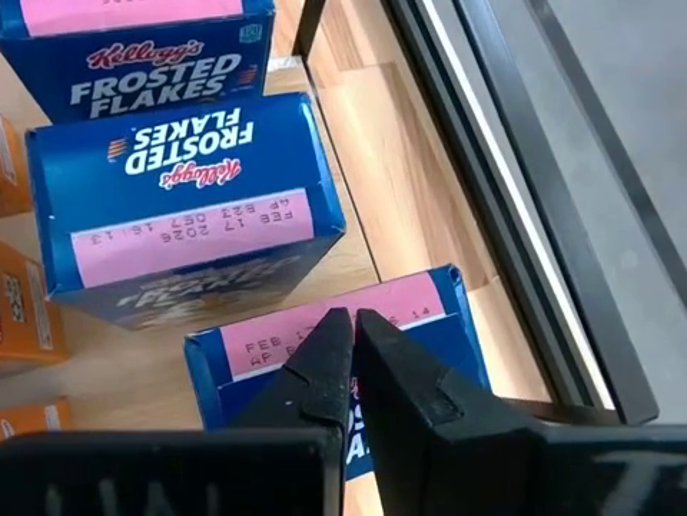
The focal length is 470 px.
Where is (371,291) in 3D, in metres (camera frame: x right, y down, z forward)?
(0.007, 0.008, 0.116)

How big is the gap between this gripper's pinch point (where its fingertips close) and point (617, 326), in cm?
6.4

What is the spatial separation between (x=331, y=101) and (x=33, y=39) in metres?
0.225

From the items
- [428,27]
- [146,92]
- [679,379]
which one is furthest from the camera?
[679,379]

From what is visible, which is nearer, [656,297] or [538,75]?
[656,297]

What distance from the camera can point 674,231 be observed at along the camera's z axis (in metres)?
1.520

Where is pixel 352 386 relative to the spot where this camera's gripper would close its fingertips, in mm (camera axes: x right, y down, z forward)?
(-2, 10, -9)

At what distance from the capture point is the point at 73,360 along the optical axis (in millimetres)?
202

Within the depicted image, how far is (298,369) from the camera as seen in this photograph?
0.075m

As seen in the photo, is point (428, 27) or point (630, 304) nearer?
point (428, 27)

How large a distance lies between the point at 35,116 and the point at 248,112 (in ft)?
0.722

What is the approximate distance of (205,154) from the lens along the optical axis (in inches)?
4.35

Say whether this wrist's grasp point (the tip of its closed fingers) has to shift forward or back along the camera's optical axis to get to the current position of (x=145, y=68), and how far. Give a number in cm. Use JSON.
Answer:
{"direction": "forward", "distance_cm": 2.3}

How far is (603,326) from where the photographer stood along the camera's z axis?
117 mm

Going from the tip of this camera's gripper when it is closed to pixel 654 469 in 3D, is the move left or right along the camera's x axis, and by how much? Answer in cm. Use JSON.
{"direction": "right", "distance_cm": 1.9}

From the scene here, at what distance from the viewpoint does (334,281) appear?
0.255m

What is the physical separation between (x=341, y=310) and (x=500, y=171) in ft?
0.810

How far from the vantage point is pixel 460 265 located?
0.313 meters

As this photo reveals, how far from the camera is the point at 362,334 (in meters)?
0.091

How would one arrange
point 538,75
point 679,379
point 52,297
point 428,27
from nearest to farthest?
1. point 52,297
2. point 428,27
3. point 679,379
4. point 538,75

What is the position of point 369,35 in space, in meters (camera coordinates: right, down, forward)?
(0.019, -0.162, 0.339)

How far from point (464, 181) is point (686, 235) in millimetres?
1564

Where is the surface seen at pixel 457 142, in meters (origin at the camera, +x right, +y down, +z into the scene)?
(0.077, -0.078, 0.321)

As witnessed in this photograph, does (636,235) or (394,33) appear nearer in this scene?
(394,33)

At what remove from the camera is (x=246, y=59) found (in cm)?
14.3

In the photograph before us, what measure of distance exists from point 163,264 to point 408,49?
11.53 inches

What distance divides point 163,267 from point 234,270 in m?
0.024
